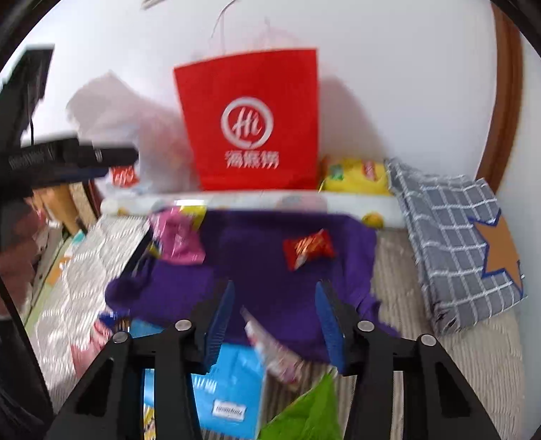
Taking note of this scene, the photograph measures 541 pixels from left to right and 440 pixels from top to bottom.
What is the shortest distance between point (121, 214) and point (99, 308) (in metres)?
0.225

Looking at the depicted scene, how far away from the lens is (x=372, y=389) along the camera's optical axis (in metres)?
0.042

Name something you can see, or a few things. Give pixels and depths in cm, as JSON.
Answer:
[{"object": "red packet", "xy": [309, 249], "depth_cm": 28.3}, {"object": "yellow snack bag", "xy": [355, 179], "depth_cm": 37.5}, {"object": "small blurred white-and-pink packet", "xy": [274, 352], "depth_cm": 13.6}, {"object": "purple cloth", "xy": [270, 242], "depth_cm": 32.6}]

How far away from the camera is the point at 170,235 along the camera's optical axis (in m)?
0.288

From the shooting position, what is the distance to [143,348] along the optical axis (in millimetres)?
61

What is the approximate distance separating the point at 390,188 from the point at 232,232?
299mm

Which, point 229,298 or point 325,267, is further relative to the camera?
point 325,267

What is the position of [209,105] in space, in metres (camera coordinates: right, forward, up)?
(-0.097, 0.305, 0.182)

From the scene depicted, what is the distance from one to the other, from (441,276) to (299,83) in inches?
12.58

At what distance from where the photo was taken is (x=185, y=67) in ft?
0.852

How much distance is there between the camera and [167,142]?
379 millimetres

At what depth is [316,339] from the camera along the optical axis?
21.2 cm

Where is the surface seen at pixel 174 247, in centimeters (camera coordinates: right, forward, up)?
(-13.7, 29.0, -3.8)

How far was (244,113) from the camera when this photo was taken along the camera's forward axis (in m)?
0.307

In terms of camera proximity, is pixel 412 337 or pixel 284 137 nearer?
pixel 412 337

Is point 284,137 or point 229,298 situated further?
point 284,137

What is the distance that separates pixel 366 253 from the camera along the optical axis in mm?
275

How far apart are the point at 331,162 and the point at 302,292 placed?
265 millimetres
